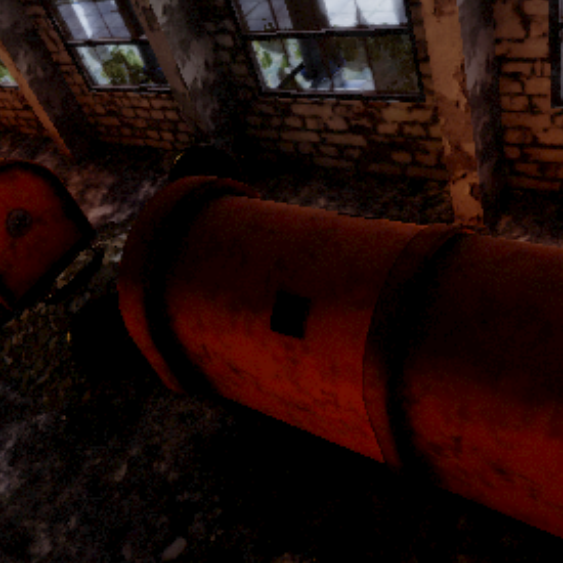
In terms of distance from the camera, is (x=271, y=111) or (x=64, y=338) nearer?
(x=64, y=338)

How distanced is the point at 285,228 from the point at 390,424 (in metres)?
2.25

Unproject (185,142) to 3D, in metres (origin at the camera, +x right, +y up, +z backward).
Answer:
(-1.92, 2.68, -12.85)

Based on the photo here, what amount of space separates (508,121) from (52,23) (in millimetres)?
8659

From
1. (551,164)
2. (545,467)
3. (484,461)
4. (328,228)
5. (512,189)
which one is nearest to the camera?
(545,467)

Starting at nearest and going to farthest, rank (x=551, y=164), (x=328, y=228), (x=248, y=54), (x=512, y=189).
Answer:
(x=328, y=228), (x=551, y=164), (x=512, y=189), (x=248, y=54)

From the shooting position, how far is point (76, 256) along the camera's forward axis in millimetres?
10944

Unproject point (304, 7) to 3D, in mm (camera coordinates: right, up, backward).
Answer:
(302, 4199, -10427)

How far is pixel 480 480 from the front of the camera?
599 cm

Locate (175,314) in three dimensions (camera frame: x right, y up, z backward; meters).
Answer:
(-1.24, -0.39, -7.40)

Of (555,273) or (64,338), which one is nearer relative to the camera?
(555,273)

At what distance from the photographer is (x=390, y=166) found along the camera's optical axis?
10388mm

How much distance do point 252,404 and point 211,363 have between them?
741 mm

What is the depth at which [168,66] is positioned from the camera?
10218 millimetres

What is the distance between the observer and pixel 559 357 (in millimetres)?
5009

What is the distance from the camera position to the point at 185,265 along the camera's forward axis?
7.23 m

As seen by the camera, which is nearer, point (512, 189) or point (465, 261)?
point (465, 261)

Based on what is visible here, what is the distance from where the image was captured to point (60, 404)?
9.12 metres

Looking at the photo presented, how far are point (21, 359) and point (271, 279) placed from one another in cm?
557

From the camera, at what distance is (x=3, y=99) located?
15.7 m

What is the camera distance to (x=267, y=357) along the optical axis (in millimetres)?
6725

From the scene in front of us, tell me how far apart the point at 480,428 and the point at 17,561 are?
5615mm

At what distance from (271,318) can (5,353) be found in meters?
5.98
